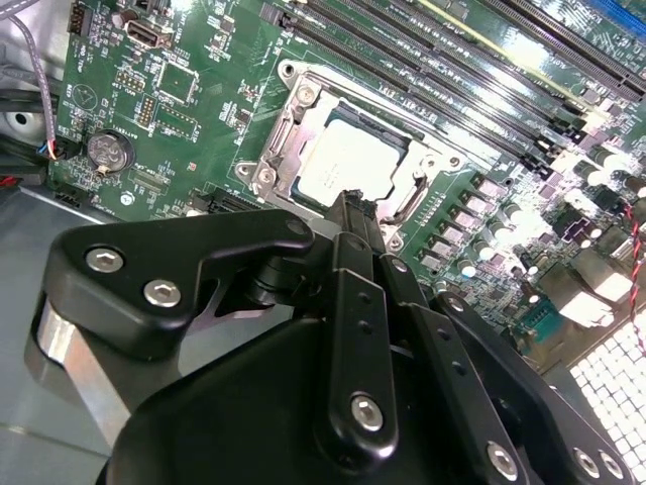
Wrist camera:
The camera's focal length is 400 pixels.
Distance from the surface at <587, 31> to the surface at <195, 52> in mm?
Answer:
174 mm
Guess how far the surface at <110, 418> is from the lens. In mm, please.
Answer:
67 mm
What's the straight distance from the surface at <19, 203> over to the surface at <326, 371> in mm?
Answer:
215 mm
Tell me the distance from the camera to the surface at <195, 52>. In mm, please.
Answer:
184 mm
In terms of distance to the camera, which is greater: the surface at <19, 203> or the surface at <326, 371>?
Answer:
The surface at <19, 203>
Give an estimate of the distance between the surface at <110, 418> and the surface at <55, 381>. In mm, please.
Answer:
21 mm
